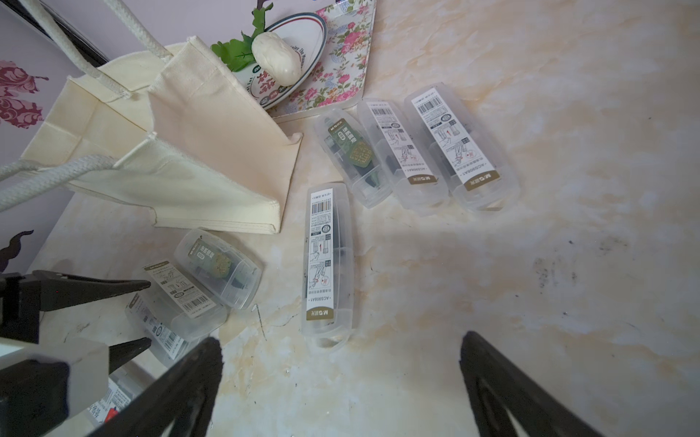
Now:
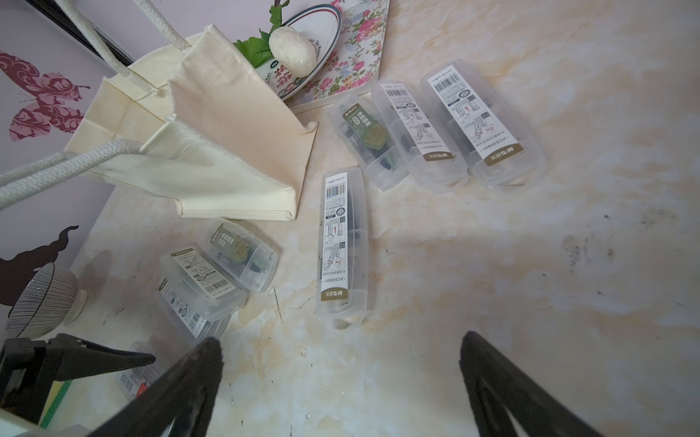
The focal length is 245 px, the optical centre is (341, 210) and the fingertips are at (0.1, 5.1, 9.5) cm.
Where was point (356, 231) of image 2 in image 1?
[342, 249]
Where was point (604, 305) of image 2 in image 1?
[568, 325]
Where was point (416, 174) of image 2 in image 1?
[401, 195]
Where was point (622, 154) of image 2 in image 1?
[584, 185]
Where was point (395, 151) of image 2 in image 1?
[380, 170]
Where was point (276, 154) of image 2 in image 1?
[260, 166]
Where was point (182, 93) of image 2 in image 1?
[162, 105]
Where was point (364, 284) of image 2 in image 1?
[349, 303]
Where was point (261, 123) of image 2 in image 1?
[245, 136]
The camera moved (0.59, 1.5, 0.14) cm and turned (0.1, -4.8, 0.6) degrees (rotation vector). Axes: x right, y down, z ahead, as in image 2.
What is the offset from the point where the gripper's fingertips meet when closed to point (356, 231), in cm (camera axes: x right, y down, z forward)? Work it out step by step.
In image 1: (342, 249)
Lens distortion: small
Without the rotation = (342, 249) rotated by (-0.1, 4.8, -0.6) degrees = (363, 249)
Shift in y = 249 - 231 = 18 px
Pixels from centre = 249 - 210 = 39 px
Depth = (focal length × move down - pixels from centre × move ahead) / shift = (245 × 1.5 - 39 × 0.14) / 18 = (367.5 - 5.46) / 18 = 362.04 / 18 = 20.1 cm
Right of the camera = (x - centre x) × depth / focal length = (356 - 341) × 20.1 / 245 = 1.2 cm
Down from the camera = (y - centre y) × depth / focal length = (231 - 210) × 20.1 / 245 = 1.7 cm
Offset = (right, down, depth) - fingertips = (1.2, 1.7, 20.1) - (0.1, 5.1, 9.5) = (1.1, -3.4, 10.6) cm
If I closed now, would that point be between the fingertips? no
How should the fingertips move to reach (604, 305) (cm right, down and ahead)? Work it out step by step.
In image 1: (568, 325)
Lens distortion: small, but non-square pixels can throw off triangulation
Estimated depth ≈ 13.7 cm
Right of the camera ≈ 14.8 cm
Down from the camera ≈ 5.0 cm
Offset = (right, down, depth) - fingertips = (14.8, 5.0, 13.7) - (0.1, 5.1, 9.5) = (14.7, -0.1, 4.2) cm
If I closed now, would that point be between the fingertips? no
